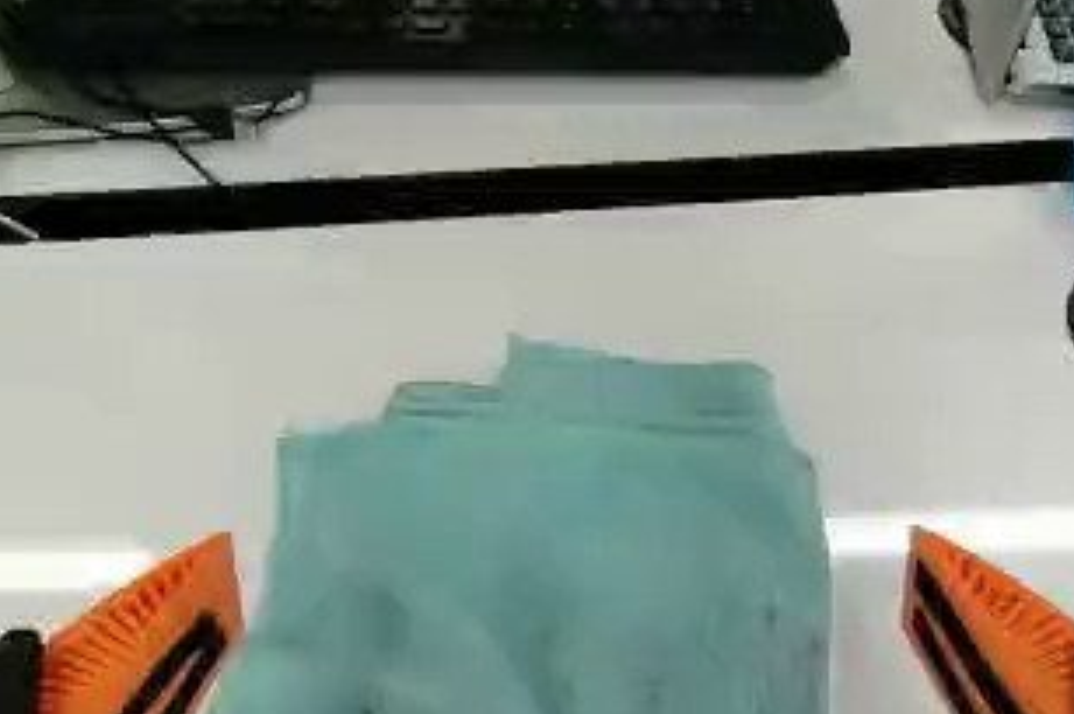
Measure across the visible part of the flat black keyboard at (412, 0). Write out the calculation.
Real size ≈ 43.3 cm
Edges: (29, 0), (834, 0)
Apparent size = 834 − 29 = 805 px
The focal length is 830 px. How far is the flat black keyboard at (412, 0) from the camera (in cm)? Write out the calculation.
Depth = focal length × real size ÷ apparent size = 830 × 43.3 ÷ 805 = 44.6 cm
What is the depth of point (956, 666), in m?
0.155
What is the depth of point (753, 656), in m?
0.281
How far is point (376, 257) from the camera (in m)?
0.398
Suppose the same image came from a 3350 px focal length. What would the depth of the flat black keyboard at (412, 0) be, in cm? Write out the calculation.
Depth = focal length × real size ÷ apparent size = 3350 × 43.3 ÷ 805 = 180.2 cm
